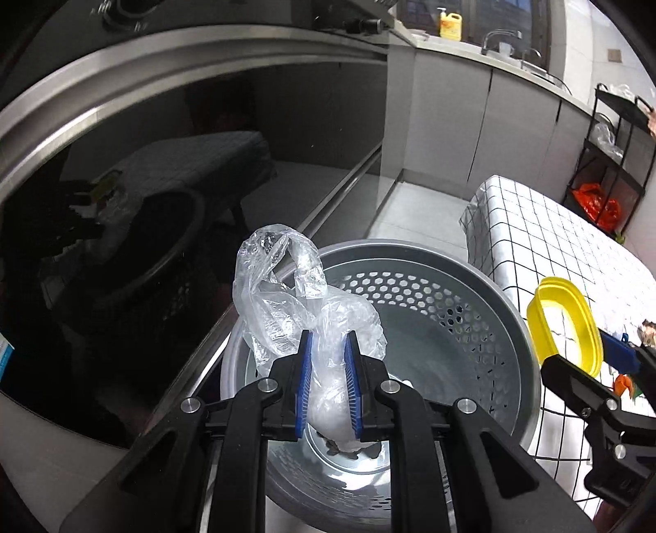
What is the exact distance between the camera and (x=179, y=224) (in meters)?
0.189

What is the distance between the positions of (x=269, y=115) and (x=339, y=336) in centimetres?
24.8

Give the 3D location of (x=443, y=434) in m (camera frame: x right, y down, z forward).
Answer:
(0.036, 0.050, 0.061)

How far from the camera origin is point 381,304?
0.990 ft

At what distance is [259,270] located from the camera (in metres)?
0.133

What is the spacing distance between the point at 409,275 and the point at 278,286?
18.2 centimetres

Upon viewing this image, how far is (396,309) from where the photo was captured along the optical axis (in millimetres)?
301

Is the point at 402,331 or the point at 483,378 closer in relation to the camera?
the point at 483,378

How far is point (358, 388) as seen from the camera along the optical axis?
3.15 inches

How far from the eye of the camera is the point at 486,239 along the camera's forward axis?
1.144 ft

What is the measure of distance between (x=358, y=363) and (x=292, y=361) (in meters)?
0.025

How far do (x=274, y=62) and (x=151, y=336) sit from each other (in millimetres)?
306

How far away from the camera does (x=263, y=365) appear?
0.122 meters

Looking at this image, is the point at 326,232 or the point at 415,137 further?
the point at 415,137

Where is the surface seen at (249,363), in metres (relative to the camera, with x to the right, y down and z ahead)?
(-0.064, 0.072, 0.187)

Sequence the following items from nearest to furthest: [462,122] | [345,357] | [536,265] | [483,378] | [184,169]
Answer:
[345,357]
[184,169]
[483,378]
[536,265]
[462,122]

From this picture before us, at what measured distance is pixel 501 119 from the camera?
76.6cm

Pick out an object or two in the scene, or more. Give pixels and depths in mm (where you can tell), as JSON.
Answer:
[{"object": "grey perforated waste basket", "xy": [517, 328], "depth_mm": 178}, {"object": "crumpled clear plastic bag", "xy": [283, 304]}, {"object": "lid", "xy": [545, 316]}]
